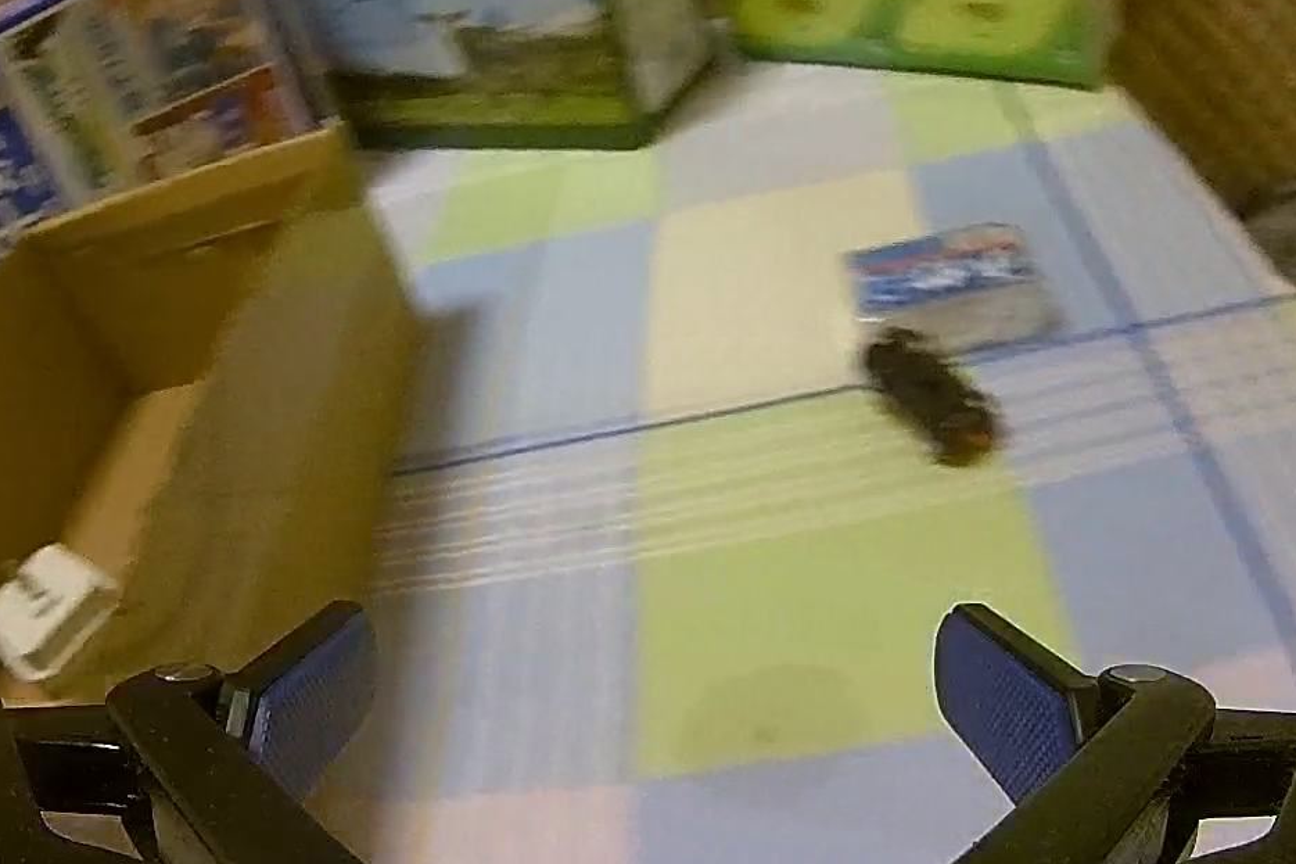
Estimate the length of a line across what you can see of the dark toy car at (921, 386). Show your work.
True size ≈ 7.0 cm
Opposite edges: (870, 335), (989, 455)
Size in the image = √((989 - 870)² + (455 - 335)²) = 169 px
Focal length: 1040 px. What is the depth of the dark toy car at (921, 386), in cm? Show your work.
Depth = focal length × true size / size in the image = 1040 × 7.0 / 169 = 43.1 cm
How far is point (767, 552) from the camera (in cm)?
38.6
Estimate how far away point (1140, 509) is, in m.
0.352
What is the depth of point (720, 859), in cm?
29.2
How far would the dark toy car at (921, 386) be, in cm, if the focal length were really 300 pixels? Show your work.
Depth = focal length × true size / size in the image = 300 × 7.0 / 169 = 12.4 cm
